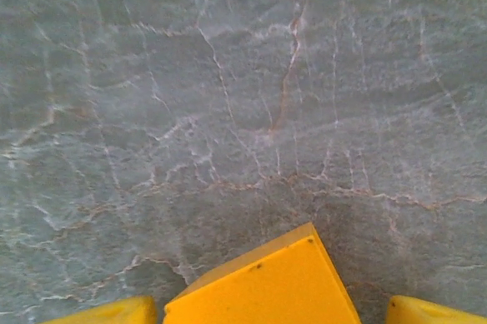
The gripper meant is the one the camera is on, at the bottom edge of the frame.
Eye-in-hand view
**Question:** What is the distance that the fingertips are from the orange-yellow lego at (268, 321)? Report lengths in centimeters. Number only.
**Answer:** 2.3

